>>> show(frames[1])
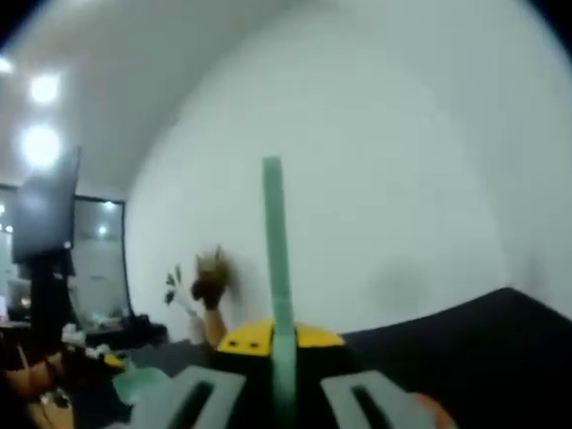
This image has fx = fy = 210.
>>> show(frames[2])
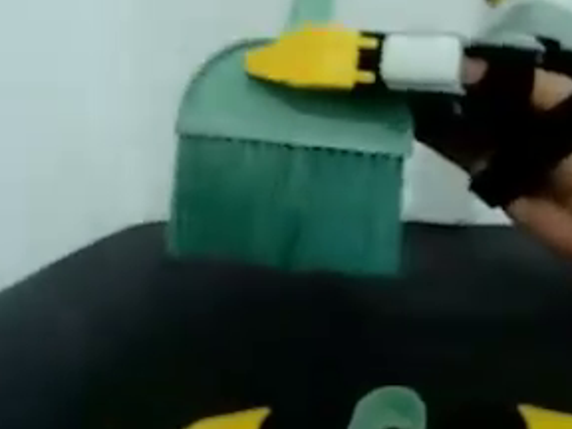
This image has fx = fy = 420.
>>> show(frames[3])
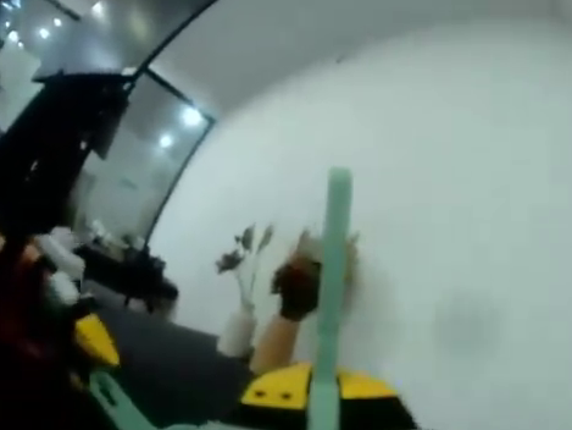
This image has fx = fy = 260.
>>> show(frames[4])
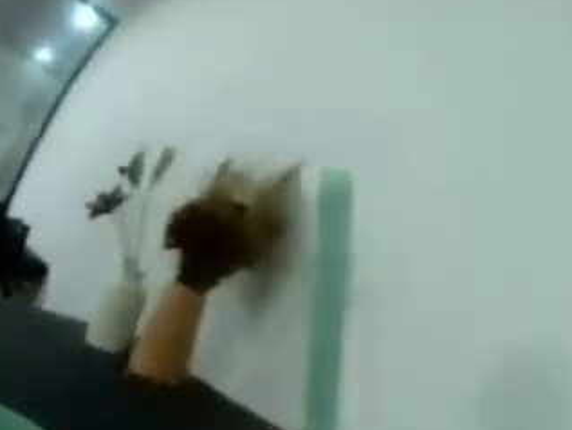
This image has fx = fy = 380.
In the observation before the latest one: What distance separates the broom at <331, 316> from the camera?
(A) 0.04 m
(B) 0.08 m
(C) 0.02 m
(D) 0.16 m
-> (B)
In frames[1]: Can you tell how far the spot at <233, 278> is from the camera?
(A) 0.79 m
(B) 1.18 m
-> (A)
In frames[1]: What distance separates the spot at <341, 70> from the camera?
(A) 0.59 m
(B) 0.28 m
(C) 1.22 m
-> (A)
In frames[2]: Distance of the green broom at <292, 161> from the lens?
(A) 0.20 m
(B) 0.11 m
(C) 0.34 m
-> (A)
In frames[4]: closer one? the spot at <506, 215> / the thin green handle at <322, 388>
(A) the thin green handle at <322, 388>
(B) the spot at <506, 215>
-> (A)
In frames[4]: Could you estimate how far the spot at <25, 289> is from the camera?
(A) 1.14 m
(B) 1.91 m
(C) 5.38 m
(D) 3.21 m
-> (A)
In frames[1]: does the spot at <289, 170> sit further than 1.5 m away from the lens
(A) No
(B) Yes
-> (A)
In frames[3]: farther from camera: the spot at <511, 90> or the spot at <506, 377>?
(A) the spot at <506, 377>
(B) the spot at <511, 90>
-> (B)
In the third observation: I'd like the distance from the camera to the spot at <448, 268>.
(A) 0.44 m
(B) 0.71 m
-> (A)
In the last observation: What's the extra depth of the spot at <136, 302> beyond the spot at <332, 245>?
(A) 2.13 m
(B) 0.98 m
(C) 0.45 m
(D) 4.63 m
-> (C)
